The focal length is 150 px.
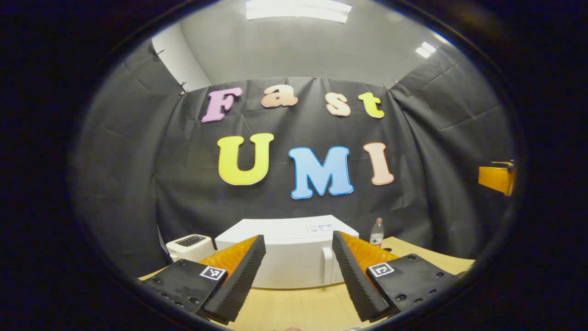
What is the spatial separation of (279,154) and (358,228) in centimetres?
67.3

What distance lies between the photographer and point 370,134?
919mm

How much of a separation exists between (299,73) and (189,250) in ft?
9.237

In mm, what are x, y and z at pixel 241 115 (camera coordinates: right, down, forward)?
(-360, -410, 894)

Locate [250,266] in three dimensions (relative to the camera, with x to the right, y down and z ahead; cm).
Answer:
(-3.5, 8.9, 8.9)

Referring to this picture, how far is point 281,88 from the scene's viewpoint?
0.994m

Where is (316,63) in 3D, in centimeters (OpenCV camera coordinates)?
(35.9, -191.1, 176.4)

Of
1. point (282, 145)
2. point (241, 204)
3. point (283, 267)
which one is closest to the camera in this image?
point (283, 267)

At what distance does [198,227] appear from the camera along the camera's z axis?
66.0 cm

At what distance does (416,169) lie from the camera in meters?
0.825

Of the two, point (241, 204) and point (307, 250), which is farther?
point (241, 204)

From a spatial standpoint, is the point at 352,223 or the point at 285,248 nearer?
the point at 285,248

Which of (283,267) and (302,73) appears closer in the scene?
(283,267)

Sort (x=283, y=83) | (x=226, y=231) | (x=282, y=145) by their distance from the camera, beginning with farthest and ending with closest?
(x=283, y=83), (x=282, y=145), (x=226, y=231)

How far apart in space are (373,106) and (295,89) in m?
0.670

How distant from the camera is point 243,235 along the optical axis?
0.410 m

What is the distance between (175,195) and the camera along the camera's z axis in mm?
670

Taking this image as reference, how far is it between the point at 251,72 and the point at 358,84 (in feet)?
6.411

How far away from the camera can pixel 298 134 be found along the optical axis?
872 mm

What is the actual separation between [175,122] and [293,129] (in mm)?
939

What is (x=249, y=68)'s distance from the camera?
1.898m

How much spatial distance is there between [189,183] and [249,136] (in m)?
0.497

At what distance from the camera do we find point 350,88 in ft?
3.441
